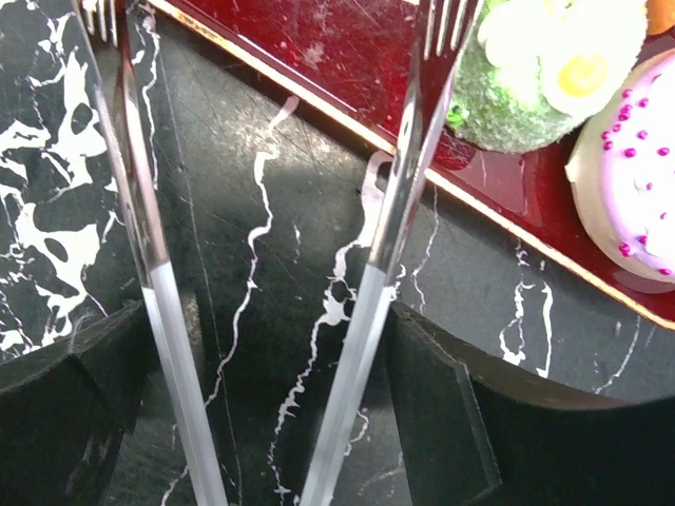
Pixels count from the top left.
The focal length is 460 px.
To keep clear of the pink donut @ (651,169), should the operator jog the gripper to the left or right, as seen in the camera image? Left
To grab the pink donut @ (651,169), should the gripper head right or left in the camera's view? Right
